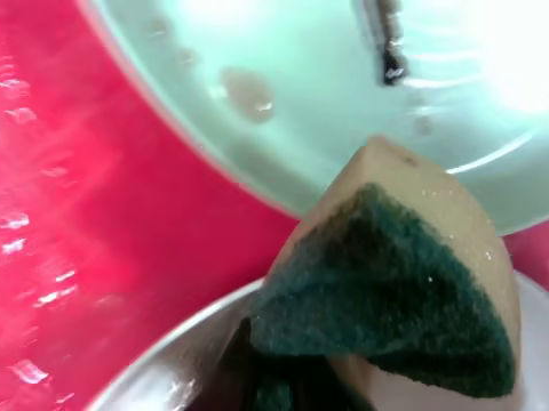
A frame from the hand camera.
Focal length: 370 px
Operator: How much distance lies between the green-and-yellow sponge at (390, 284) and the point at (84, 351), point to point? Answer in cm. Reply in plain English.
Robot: Estimated: 8.0 centimeters.
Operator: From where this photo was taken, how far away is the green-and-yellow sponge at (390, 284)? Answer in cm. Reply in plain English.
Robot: Depth: 6.7 centimeters.
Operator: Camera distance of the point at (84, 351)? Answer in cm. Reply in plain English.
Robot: Depth: 9.6 centimeters.
